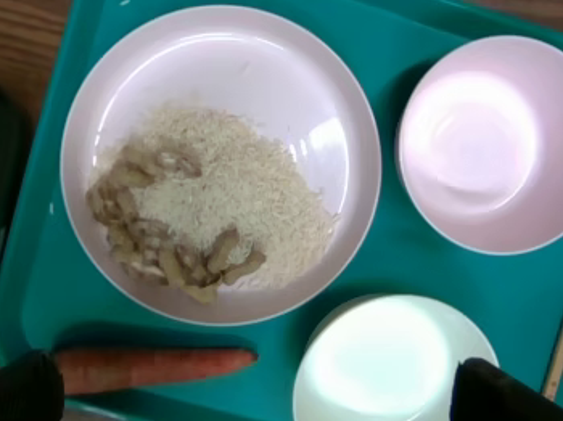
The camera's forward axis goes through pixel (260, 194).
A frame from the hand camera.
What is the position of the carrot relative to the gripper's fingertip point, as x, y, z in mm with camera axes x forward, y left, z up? 206, 91, -67
